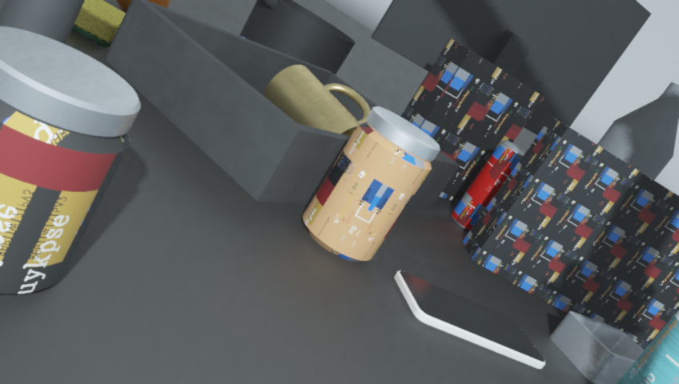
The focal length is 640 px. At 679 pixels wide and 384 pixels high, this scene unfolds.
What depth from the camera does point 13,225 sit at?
270 mm

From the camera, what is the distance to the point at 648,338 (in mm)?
821

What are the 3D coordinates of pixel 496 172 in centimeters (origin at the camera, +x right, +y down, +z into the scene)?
(21.2, -2.7, 87.1)

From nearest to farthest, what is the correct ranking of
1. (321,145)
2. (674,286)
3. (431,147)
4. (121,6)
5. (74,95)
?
(74,95) < (431,147) < (321,145) < (674,286) < (121,6)

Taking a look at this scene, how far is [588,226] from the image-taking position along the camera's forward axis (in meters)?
0.768

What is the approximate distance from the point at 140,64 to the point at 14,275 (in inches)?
16.12

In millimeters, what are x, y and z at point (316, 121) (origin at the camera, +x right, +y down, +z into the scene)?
(-25, -79, 716)

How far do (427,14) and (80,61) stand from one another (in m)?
0.887

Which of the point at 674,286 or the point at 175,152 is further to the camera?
the point at 674,286

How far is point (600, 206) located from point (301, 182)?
0.381m

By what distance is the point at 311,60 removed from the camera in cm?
115.1

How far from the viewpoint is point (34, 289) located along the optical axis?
0.296 metres

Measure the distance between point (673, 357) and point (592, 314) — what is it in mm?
300

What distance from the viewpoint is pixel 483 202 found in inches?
34.65

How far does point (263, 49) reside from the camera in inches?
32.69

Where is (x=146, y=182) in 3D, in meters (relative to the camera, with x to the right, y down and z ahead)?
(-0.143, -0.007, 0.477)

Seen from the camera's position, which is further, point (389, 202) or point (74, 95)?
point (389, 202)

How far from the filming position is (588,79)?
130.4cm

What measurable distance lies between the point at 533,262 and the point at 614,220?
10.7cm

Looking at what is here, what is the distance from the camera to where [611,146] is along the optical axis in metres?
0.851

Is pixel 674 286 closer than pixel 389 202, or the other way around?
pixel 389 202

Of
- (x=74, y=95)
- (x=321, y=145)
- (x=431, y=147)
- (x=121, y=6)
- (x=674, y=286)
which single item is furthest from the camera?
(x=121, y=6)

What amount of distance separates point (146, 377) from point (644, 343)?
72.0 centimetres
